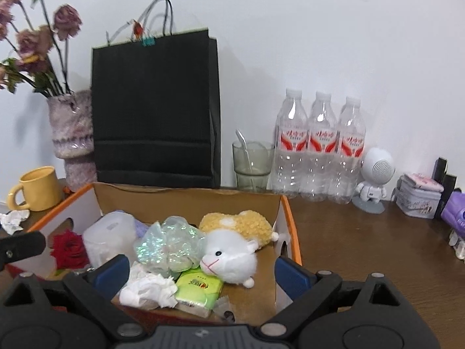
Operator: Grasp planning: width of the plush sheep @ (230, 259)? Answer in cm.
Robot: 5.8 centimetres.
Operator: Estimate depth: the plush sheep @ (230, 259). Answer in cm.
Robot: 25.3 centimetres.
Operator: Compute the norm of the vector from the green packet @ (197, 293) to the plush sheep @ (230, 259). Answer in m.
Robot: 0.052 metres.
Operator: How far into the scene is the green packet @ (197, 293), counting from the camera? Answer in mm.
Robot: 254 millimetres.
